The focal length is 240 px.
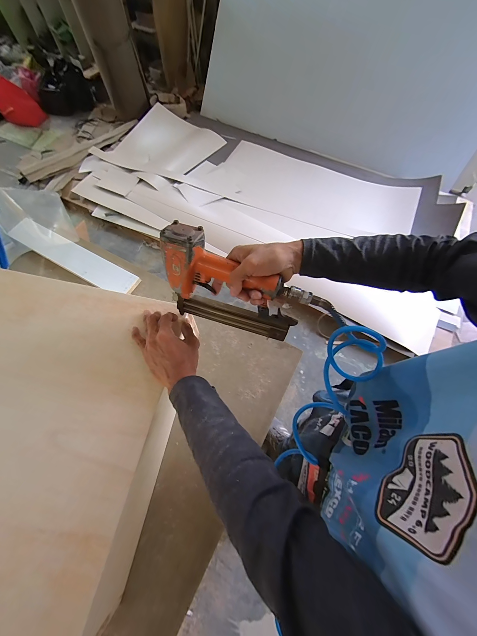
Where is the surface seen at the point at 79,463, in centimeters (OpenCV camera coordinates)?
(-24.9, 22.5, 38.3)

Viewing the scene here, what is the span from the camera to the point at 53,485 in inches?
14.62

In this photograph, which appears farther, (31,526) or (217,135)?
(217,135)

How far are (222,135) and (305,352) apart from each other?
1911 millimetres

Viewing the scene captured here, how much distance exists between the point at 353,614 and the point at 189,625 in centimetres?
128.4

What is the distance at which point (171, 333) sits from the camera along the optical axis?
1.346ft

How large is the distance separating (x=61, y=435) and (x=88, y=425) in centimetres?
4.1

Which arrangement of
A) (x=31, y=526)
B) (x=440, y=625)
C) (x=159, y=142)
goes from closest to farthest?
1. (x=440, y=625)
2. (x=31, y=526)
3. (x=159, y=142)

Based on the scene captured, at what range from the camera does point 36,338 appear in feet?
1.483

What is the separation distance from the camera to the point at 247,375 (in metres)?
0.602

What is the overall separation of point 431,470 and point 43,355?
1.918 ft

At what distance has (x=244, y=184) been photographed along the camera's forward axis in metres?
1.939

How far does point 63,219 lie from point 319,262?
0.830 metres

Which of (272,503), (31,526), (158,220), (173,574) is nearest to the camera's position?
(272,503)

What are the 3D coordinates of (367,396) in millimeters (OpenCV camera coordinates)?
(202, 121, 395)

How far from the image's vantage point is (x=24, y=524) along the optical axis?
0.352 m

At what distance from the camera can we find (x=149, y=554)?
470 millimetres

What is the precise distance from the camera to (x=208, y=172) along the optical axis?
1.870 meters

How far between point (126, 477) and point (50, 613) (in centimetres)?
15.2

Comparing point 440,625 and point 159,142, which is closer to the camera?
point 440,625

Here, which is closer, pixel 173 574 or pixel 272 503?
pixel 272 503

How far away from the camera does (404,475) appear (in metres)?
0.282

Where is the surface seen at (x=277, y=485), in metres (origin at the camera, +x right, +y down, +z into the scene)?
(0.042, 0.179, 0.273)
